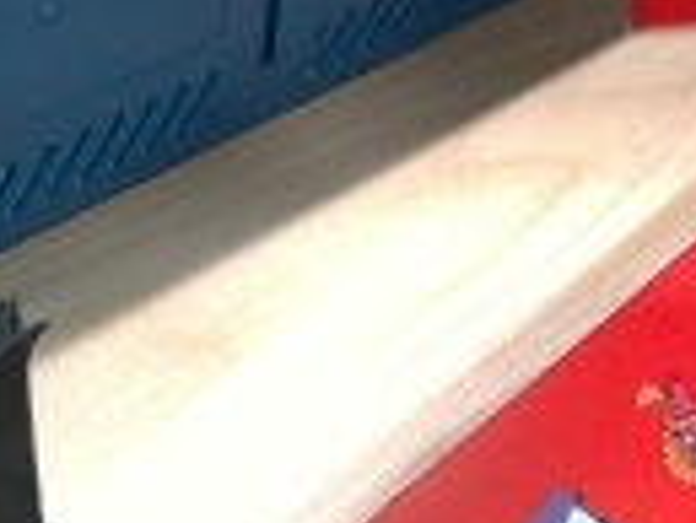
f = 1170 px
In the depth comparison of the spot at pixel (35, 498) and the spot at pixel (294, 369), the closer one is the spot at pixel (35, 498).
The photo places the spot at pixel (348, 455) at a depth of 18cm.
The z-distance from the camera to the spot at pixel (693, 412) is 16cm.
The distance of the spot at pixel (693, 412) from the spot at pixel (348, 455) is about 5cm.
From the lens, the spot at pixel (137, 471) is about 17cm away.
The distance between the lens and the spot at pixel (509, 477) is 16cm.
The estimated depth of the spot at pixel (218, 471) from the camera is 17cm.
Taking depth into account, the spot at pixel (137, 471) and the spot at pixel (294, 369) are 3cm apart.
